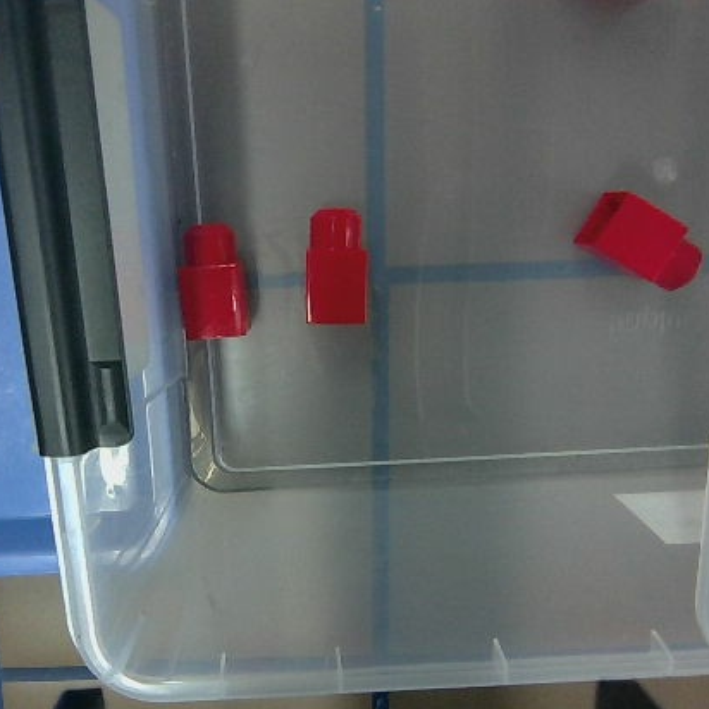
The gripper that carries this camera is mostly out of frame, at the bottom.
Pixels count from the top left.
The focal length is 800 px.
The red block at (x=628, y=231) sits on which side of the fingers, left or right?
Right.
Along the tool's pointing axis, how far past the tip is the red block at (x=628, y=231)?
251 mm.
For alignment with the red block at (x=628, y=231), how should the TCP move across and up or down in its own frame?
Right: 157 mm and up: 121 mm.
